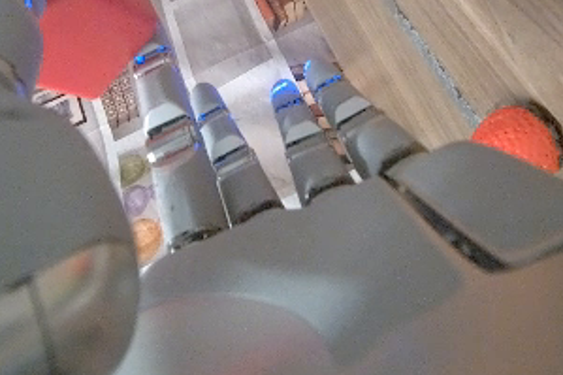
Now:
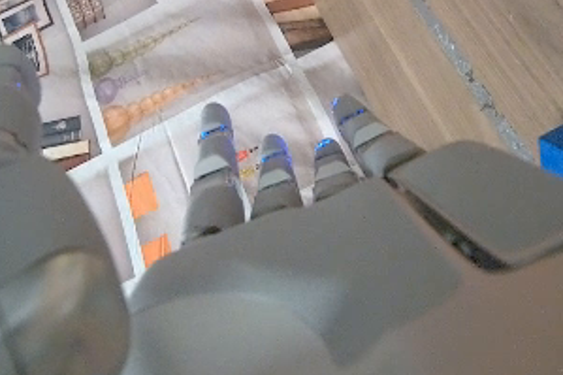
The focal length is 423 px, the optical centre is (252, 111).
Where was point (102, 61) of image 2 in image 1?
[134, 164]
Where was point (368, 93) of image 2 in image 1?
hidden
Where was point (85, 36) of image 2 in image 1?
[117, 135]
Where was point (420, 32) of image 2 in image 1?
hidden
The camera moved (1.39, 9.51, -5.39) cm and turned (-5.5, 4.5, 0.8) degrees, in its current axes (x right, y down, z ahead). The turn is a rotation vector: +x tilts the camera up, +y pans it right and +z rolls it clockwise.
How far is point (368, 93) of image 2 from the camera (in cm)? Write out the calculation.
Same point in image 1: hidden, so can't triangulate
Depth by eye ≈ 59.0 cm
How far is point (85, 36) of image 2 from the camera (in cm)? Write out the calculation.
Same point in image 1: (117, 135)
Lens distortion: small, but non-square pixels can throw off triangulation
Depth by eye ≈ 73.2 cm
